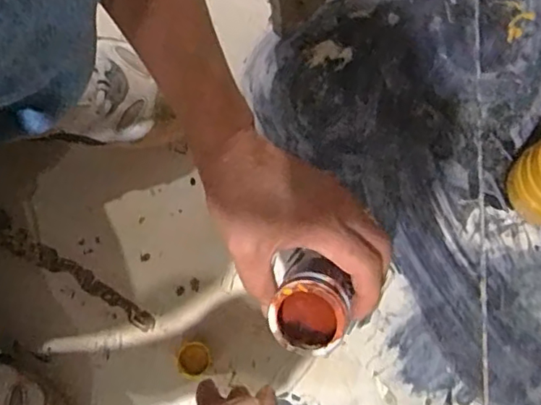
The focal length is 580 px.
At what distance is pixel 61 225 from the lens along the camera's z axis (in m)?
0.545

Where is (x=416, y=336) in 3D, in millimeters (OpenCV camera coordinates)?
(127, 117, 506)

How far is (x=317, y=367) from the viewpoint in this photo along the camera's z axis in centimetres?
50.4

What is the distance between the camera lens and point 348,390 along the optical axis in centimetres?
50.0

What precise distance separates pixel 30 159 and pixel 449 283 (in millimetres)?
403

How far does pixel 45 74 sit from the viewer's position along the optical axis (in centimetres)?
26.1

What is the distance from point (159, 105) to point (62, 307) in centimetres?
20.4

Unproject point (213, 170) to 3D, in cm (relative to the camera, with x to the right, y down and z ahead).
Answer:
(-3.8, -2.2, 38.8)

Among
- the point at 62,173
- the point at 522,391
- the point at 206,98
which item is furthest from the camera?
the point at 62,173

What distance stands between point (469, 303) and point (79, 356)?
34.8 centimetres

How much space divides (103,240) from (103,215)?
0.078 feet

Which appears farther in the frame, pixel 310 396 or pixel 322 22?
pixel 322 22

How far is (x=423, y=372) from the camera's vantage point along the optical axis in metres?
0.499

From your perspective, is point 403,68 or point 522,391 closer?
point 522,391

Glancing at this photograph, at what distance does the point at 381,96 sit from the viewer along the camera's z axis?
0.557 metres

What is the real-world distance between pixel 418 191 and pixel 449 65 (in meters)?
0.130

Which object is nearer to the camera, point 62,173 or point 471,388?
point 471,388

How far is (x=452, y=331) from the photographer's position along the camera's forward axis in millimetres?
504

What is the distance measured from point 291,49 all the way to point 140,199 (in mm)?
207

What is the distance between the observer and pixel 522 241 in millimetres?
520

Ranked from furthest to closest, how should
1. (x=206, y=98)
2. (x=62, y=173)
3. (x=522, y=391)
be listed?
(x=62, y=173)
(x=522, y=391)
(x=206, y=98)

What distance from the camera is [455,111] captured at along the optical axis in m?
0.550

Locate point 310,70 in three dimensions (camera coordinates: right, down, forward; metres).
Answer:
(0.039, -0.129, 0.565)
